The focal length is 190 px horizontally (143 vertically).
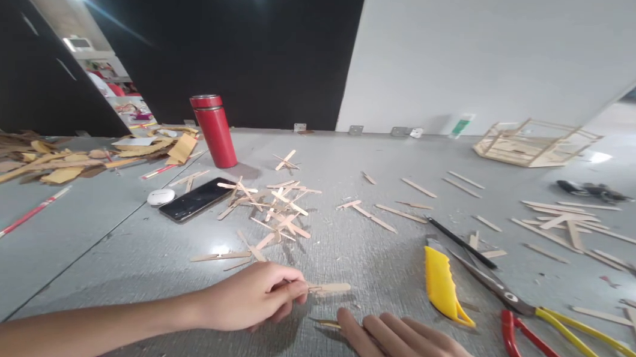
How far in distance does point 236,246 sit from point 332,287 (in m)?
0.163

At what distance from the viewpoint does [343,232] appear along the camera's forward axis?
13.82 inches

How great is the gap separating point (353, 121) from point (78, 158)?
3.015 feet

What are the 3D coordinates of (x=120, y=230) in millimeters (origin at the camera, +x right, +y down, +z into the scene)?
(-361, 126, 287)

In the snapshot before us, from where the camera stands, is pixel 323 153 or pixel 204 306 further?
pixel 323 153

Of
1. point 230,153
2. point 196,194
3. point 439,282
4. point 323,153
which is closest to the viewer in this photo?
point 439,282

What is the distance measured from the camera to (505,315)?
10.13 inches

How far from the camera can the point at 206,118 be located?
0.409 meters

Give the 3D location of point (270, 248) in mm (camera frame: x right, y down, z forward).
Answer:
(-77, 151, 298)

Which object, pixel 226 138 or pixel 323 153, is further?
pixel 323 153

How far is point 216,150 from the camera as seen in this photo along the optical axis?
1.534 ft

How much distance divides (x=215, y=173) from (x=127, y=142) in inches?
16.29

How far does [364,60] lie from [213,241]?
79.3 cm

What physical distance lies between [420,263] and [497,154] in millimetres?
582

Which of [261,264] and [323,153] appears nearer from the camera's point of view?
[261,264]

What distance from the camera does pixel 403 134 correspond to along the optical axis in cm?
83.6

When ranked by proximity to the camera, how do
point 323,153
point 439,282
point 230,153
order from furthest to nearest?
point 323,153
point 230,153
point 439,282

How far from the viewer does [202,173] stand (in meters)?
0.472

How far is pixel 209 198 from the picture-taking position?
15.08 inches

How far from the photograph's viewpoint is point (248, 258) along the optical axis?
0.279 meters

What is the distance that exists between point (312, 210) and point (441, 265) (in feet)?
0.715

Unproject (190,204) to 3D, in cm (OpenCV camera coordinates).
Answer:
(-26.4, 7.1, 35.9)

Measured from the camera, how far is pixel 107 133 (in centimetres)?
60.5
